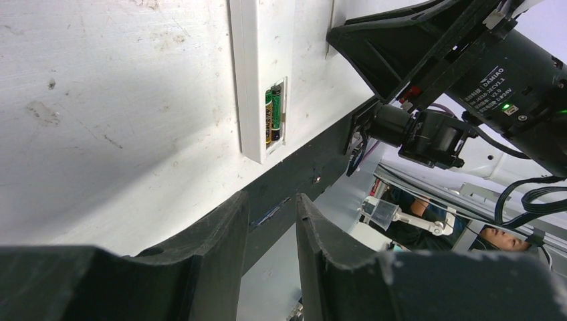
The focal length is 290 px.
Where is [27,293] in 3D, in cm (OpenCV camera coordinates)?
(-2.8, 1.4, 3.1)

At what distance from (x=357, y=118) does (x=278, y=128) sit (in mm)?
246

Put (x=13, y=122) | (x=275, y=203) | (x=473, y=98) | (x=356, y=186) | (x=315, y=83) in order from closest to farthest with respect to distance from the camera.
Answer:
(x=13, y=122), (x=473, y=98), (x=315, y=83), (x=275, y=203), (x=356, y=186)

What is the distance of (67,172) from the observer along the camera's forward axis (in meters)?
0.120

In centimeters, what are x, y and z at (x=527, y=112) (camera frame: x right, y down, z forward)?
(16.1, -3.4, 18.7)

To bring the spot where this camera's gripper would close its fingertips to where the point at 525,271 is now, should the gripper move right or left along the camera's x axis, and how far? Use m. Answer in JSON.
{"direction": "right", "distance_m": 0.033}

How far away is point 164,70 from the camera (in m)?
0.137

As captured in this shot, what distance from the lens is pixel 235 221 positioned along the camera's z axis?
106 mm

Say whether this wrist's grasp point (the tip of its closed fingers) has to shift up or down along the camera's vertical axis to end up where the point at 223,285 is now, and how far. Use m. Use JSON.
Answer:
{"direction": "down", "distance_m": 0.021}

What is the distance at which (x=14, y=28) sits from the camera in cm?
8.8

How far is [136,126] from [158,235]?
0.258 feet

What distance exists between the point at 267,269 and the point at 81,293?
38.2 cm

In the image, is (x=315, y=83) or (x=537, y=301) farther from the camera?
(x=315, y=83)

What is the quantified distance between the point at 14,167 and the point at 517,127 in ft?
0.904

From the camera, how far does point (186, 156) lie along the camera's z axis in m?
0.174

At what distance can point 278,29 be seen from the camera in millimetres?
160

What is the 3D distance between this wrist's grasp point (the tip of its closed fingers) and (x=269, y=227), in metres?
0.190

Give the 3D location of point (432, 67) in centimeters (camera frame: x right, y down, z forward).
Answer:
(10.8, -7.0, 20.6)

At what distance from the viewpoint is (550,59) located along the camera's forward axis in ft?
0.605

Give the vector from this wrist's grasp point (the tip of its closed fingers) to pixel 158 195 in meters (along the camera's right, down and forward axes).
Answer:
(-0.067, 0.002, 0.020)

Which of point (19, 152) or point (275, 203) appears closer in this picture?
point (19, 152)

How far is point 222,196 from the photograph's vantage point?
22.6 centimetres

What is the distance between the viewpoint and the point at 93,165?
0.128 metres

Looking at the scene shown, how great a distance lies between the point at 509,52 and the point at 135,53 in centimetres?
21.8

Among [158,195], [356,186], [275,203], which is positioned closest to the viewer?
[158,195]
